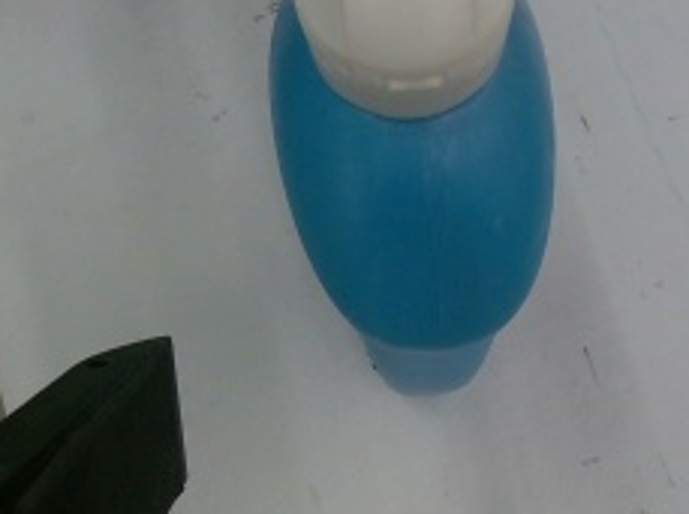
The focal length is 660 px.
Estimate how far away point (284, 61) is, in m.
0.111
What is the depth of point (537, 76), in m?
0.116
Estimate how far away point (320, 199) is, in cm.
11.5
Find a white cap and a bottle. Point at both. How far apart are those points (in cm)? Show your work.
White cap: at (404, 22), depth ≈ 8.9 cm
Bottle: at (407, 70), depth ≈ 9.2 cm
Offset across the image ≈ 0.5 cm
Depth offset = 9.2 − 8.9 = 0.3 cm
Distance = √(offset across the image² + depth offset²) = √(0.5² + 0.3²) = 0.6 cm
